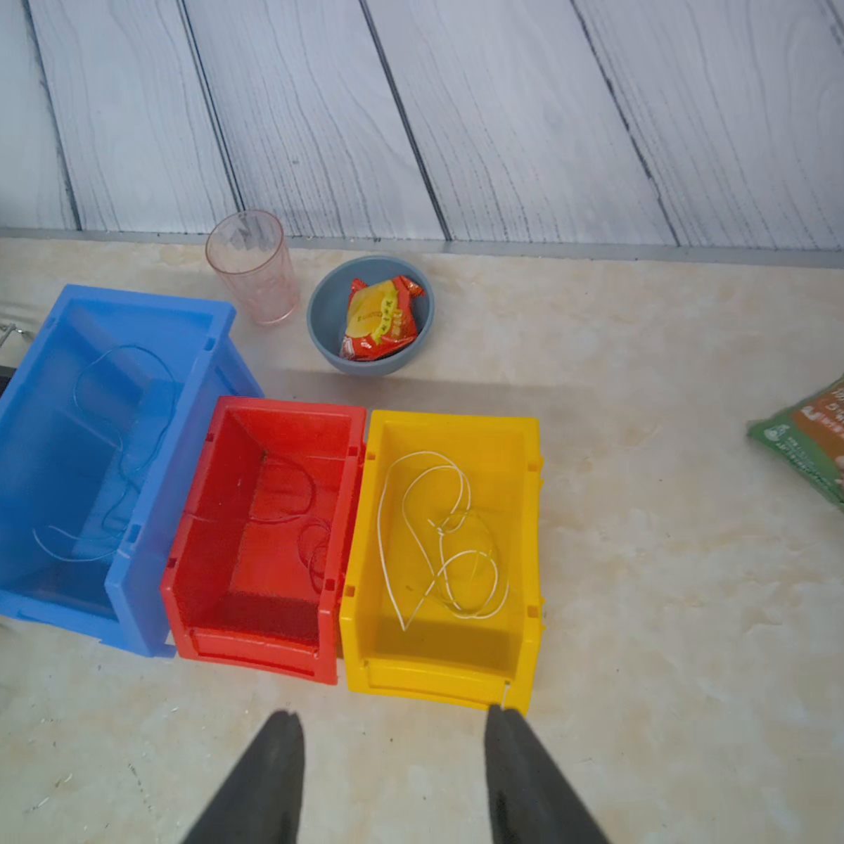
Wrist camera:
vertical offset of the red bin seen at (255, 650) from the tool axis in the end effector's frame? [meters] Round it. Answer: Move 0.17 meters down.
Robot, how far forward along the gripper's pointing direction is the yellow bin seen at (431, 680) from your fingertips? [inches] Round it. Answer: 6 inches in the pointing direction.
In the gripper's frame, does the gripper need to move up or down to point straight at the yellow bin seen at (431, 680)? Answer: You'd move down.
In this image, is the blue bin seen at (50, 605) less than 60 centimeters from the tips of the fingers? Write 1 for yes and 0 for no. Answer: 1
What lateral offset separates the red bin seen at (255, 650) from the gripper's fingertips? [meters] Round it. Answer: 0.10 meters left, more or less.
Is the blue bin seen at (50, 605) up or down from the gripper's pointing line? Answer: Go down.
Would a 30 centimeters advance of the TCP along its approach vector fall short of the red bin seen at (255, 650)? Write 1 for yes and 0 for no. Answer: 0
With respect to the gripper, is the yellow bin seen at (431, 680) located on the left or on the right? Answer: Right, I think.
